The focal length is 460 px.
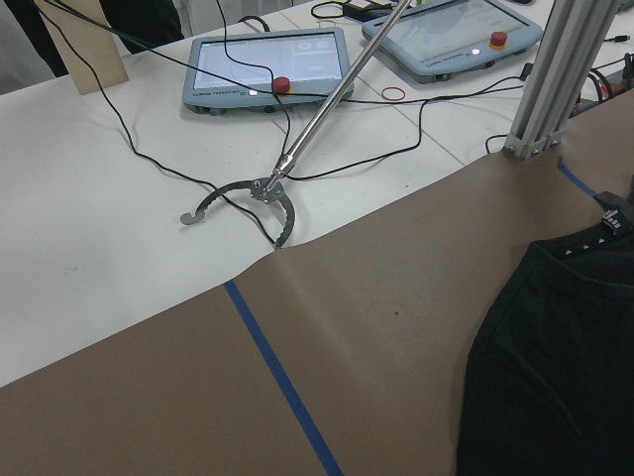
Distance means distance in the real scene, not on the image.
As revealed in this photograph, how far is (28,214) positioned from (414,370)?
58.9cm

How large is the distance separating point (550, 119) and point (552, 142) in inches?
1.78

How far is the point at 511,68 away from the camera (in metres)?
0.857

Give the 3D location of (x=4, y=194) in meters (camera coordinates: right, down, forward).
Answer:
(-0.472, -0.069, 0.691)

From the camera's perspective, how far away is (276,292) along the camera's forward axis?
0.443m

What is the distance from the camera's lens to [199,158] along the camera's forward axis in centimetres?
73.1

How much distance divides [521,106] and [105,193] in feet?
1.892

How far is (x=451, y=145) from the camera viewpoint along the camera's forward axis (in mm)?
732

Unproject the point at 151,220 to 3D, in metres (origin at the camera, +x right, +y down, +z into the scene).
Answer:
(-0.235, -0.028, 0.650)

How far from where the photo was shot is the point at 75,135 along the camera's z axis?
0.777 meters

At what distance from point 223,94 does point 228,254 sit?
32.8 cm

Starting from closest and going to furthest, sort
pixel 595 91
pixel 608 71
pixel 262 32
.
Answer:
pixel 595 91
pixel 608 71
pixel 262 32

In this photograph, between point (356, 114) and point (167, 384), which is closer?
point (167, 384)

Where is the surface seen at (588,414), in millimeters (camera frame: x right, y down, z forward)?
(214, 137, 362)

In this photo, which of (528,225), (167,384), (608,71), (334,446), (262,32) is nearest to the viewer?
(334,446)

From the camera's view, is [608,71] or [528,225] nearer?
[528,225]

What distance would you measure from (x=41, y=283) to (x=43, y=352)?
0.341ft

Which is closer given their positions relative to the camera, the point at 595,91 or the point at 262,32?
the point at 595,91

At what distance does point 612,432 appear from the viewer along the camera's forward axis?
0.352m

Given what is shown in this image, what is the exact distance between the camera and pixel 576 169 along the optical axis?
53.8 centimetres

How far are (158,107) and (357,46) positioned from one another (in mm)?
407

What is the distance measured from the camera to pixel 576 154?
1.817 feet

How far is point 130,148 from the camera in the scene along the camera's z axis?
752mm
